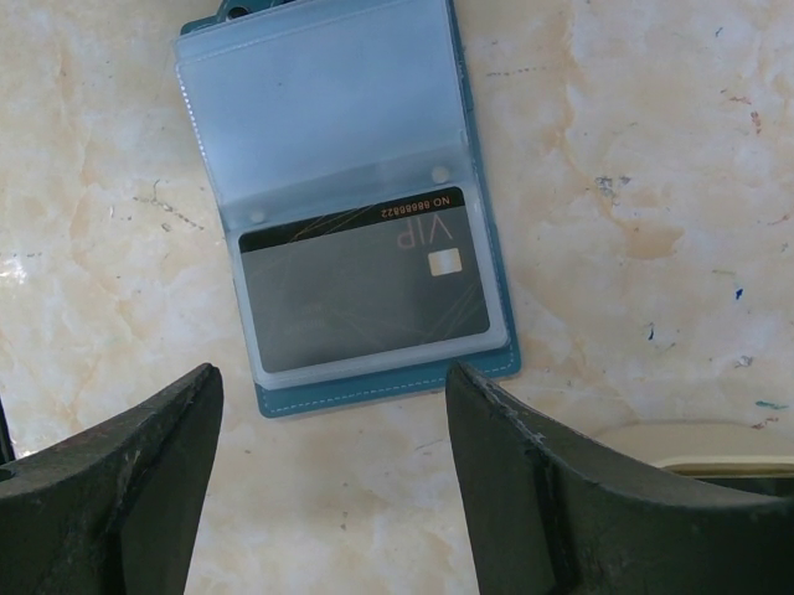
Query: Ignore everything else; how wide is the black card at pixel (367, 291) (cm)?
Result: About 5 cm, judging by the image.
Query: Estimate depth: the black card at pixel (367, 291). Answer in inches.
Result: Depth: 8 in.
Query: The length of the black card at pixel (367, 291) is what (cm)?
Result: About 9 cm, I think.
